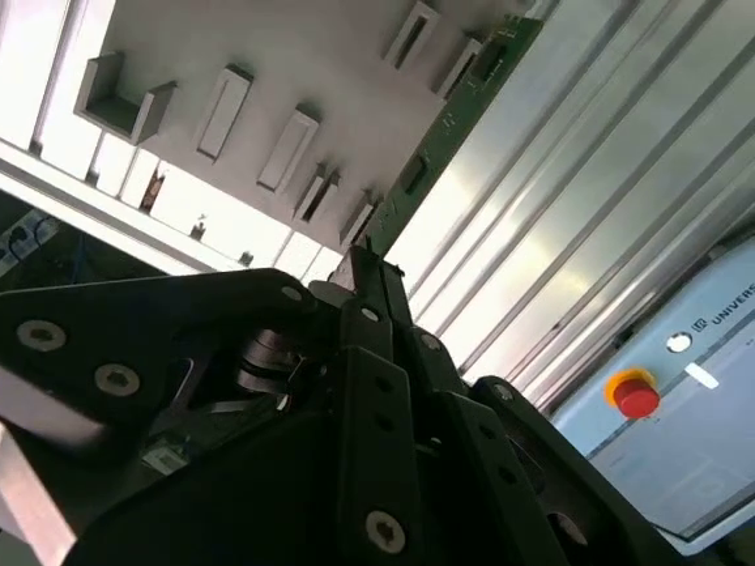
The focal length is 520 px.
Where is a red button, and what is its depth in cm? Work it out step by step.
Position in the image: (636, 394)
Endpoints: (620, 382), (650, 413)
Apparent size = √((650 - 620)² + (413 - 382)²) = 43 px
Actual size ≈ 3.1 cm
Depth = focal length × actual size / apparent size = 520 × 3.1 / 43 = 37.5 cm
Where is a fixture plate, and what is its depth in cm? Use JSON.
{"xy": [299, 54], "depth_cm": 30.8}
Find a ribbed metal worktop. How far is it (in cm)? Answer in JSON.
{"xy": [572, 196], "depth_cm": 35.5}
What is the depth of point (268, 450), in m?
0.078
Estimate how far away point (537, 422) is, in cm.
11.7
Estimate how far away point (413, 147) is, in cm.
33.4
